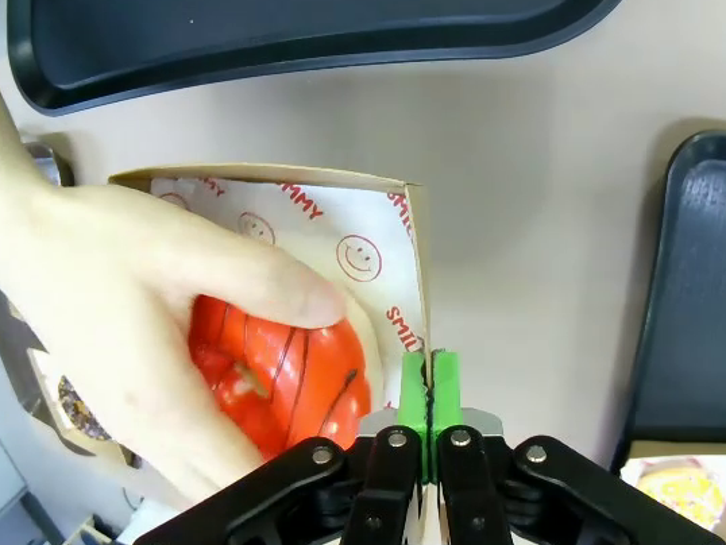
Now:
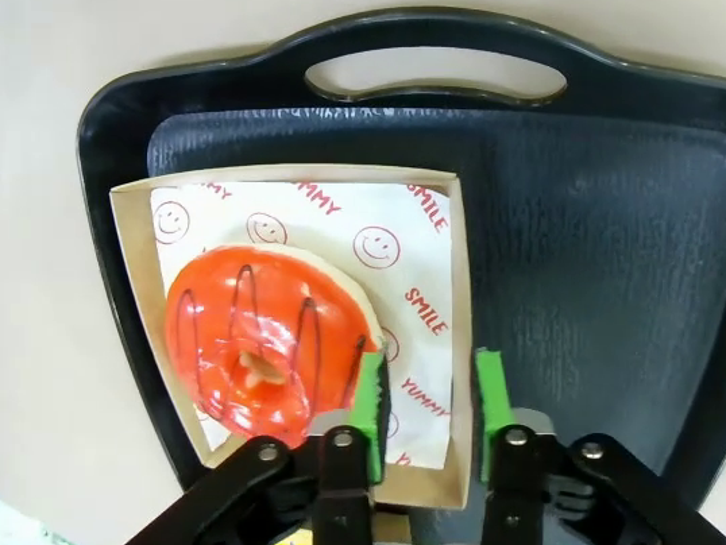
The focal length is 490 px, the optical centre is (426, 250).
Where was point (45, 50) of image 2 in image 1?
[590, 83]
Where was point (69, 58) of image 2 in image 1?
[620, 98]
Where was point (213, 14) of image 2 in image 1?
out of view
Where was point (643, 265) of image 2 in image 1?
out of view
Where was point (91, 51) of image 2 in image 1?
[645, 99]
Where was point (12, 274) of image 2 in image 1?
[465, 271]
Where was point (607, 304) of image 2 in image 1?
out of view
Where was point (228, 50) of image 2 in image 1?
out of view
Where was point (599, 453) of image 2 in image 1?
on the gripper
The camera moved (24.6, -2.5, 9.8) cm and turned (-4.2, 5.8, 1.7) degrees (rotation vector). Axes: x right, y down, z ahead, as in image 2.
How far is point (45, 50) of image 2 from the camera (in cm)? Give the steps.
Match in image 1: (590, 83)
Lens distortion: too large to triangulate
Estimated depth ≈ 16.7 cm
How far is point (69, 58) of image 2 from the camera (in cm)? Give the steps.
Match in image 1: (620, 98)
Lens distortion: too large to triangulate
Estimated depth ≈ 16.9 cm
